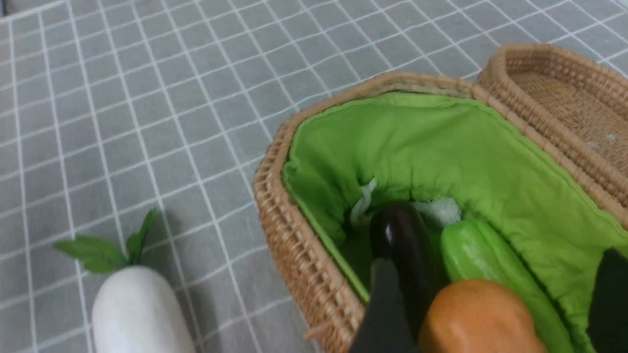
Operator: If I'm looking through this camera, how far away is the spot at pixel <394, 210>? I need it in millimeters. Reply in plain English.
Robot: The camera depth at the spot at pixel <394, 210> is 322 mm.
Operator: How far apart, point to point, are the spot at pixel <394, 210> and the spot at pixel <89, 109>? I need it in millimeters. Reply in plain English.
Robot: The 3D distance between the spot at pixel <394, 210> and the spot at pixel <89, 109> comes to 374 mm.
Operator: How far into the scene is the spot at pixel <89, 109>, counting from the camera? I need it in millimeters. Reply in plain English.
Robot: Judging by eye, the spot at pixel <89, 109> is 500 mm from the camera.
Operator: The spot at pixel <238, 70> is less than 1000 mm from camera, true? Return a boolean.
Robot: True
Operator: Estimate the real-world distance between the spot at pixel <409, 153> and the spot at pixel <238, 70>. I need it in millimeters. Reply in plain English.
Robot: The direct distance between the spot at pixel <409, 153> and the spot at pixel <238, 70> works out to 276 mm.
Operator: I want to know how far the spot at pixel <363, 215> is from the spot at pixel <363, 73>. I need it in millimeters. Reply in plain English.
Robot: From the spot at pixel <363, 215> to the spot at pixel <363, 73> it is 212 mm.
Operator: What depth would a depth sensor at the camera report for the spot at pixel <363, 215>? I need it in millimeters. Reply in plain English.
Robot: The camera depth at the spot at pixel <363, 215> is 349 mm.
